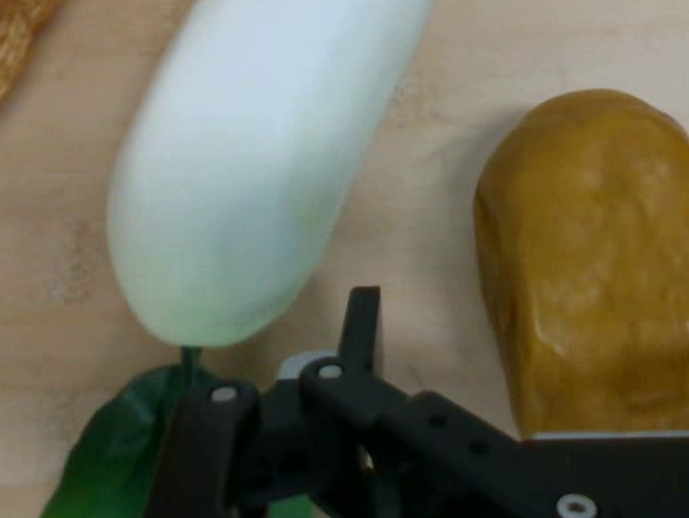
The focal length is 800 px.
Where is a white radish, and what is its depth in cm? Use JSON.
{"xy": [273, 116], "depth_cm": 18.6}
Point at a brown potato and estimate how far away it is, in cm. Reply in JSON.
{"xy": [605, 264], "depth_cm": 17.4}
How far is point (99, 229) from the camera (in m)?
0.226
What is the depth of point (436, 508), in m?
0.111
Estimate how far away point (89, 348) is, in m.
0.219
